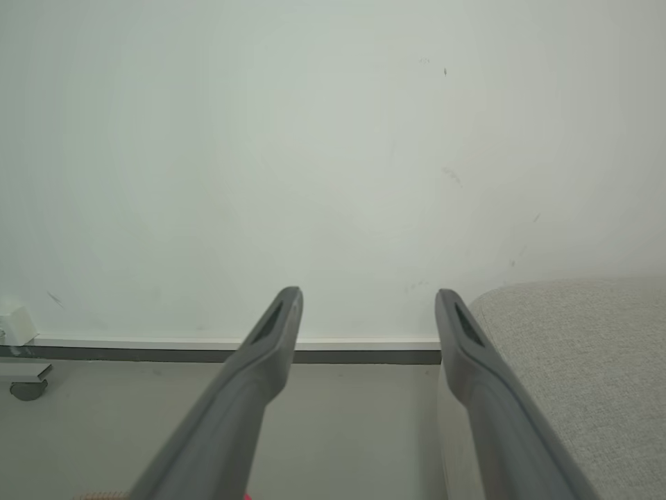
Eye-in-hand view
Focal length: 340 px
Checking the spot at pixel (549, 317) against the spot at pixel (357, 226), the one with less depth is the spot at pixel (549, 317).
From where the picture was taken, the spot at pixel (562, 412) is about 23.1cm away.
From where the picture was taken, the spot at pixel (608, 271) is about 59.8cm away.
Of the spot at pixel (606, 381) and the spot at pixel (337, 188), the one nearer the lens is the spot at pixel (606, 381).
